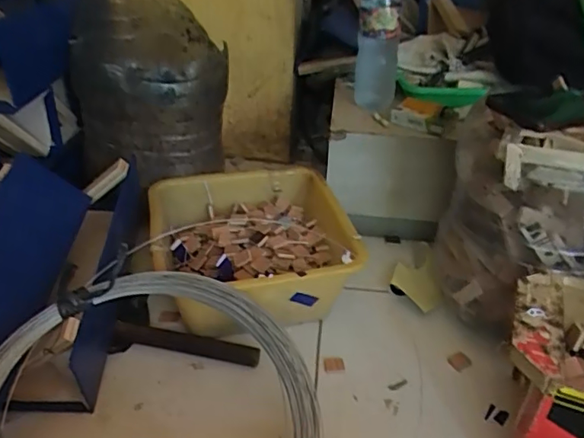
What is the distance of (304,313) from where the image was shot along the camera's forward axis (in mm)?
711

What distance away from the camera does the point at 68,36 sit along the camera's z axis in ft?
2.680

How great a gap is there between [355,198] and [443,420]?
36.8 centimetres

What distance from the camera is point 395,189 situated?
0.847 m

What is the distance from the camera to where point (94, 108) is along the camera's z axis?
80.4 cm

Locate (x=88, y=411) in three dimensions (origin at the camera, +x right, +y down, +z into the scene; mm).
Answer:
(-236, 224, 608)

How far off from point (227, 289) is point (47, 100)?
0.458 m

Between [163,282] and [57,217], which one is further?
[57,217]

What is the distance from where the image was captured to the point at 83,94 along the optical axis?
2.680 ft

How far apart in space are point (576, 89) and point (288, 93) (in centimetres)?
48.8

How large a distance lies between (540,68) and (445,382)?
529 mm

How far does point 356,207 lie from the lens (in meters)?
0.868

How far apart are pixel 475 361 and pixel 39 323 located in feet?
1.751

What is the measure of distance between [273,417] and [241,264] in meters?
0.195

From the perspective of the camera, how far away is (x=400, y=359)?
68.7cm

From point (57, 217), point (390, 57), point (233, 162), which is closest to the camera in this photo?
point (57, 217)

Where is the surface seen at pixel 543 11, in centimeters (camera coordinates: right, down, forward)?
(39.9, -33.0, 82.9)

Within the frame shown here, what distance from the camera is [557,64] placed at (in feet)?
2.820

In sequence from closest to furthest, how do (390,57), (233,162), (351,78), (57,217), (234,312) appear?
(234,312) → (57,217) → (390,57) → (351,78) → (233,162)

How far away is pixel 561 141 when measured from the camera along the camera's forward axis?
1.924 feet

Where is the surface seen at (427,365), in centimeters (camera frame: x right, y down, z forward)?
(17.7, 19.1, 68.3)

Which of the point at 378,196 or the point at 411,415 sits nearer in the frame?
the point at 411,415

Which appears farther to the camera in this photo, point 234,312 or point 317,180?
point 317,180
